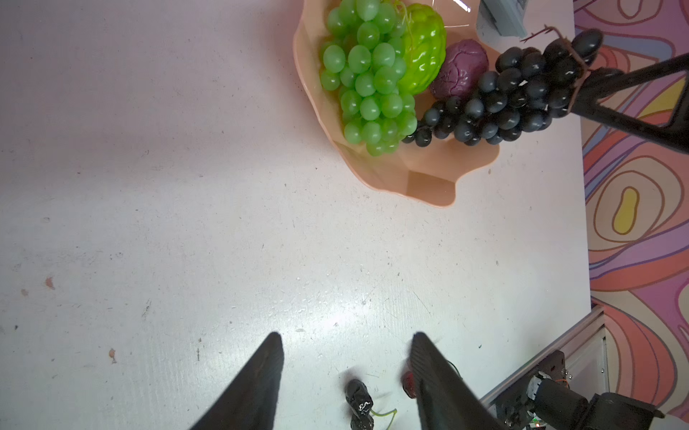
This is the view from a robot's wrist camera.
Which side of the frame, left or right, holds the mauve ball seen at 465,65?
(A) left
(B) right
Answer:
B
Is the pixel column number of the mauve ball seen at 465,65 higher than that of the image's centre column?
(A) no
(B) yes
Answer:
B
